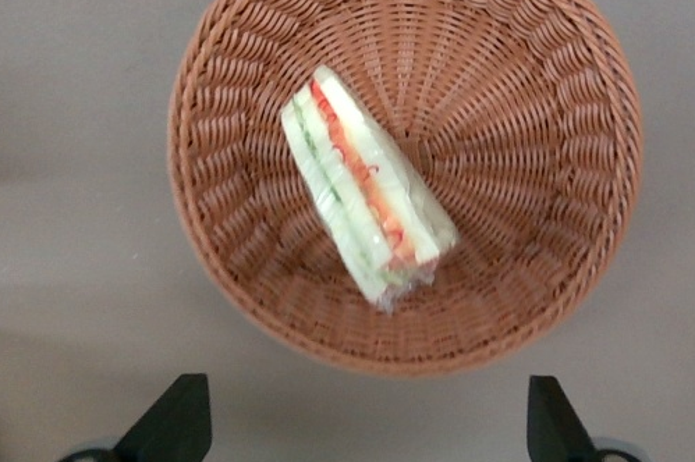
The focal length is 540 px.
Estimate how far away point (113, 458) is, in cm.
11.0
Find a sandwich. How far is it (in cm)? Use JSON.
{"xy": [365, 188], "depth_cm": 29.4}
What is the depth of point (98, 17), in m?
0.36
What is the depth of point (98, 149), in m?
0.39
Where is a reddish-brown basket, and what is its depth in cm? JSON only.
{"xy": [549, 50], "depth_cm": 34.1}
